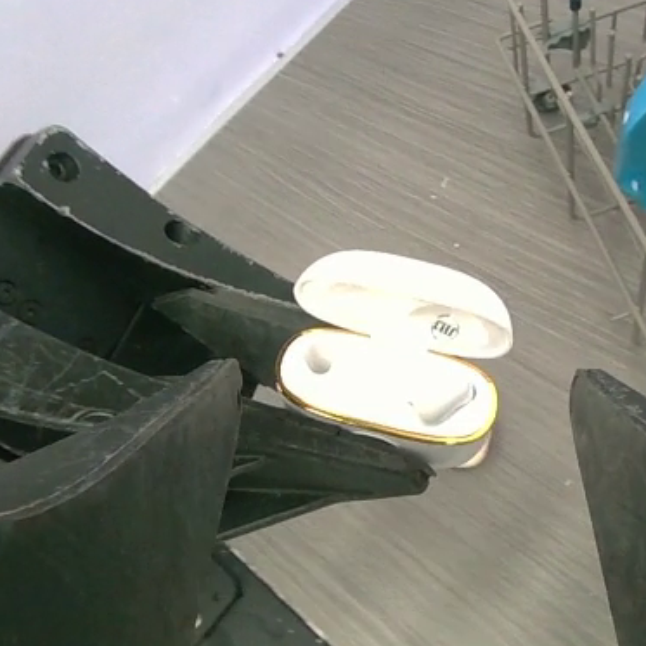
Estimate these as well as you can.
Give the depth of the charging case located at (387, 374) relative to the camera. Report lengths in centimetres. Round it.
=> Close to 16 centimetres.
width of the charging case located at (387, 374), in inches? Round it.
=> Just about 2 inches.
